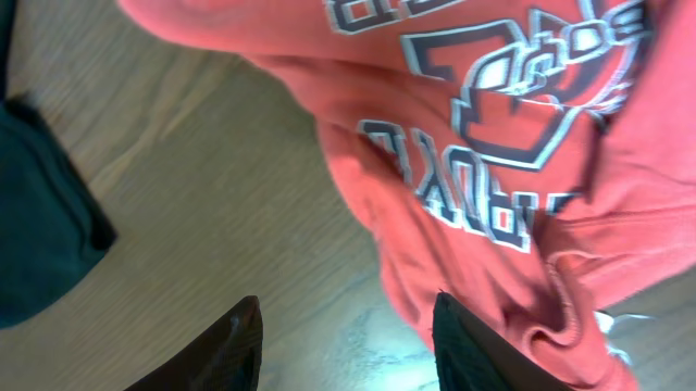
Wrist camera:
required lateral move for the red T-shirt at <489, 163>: right
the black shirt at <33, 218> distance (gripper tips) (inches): 12
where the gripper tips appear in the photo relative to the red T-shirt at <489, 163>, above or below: below
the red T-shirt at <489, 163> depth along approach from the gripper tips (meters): 0.10
